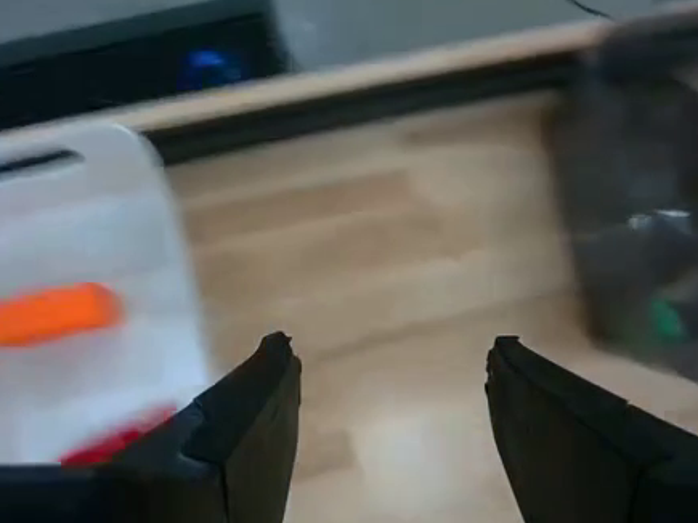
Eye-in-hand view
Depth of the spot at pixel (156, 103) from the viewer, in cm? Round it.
33 cm
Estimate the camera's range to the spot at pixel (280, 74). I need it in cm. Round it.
34 cm
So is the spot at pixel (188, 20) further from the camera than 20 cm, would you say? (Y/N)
Y
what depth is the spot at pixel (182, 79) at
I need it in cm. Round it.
34 cm
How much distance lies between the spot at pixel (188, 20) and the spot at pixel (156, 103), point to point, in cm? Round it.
6 cm
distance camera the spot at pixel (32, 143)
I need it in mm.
251 mm
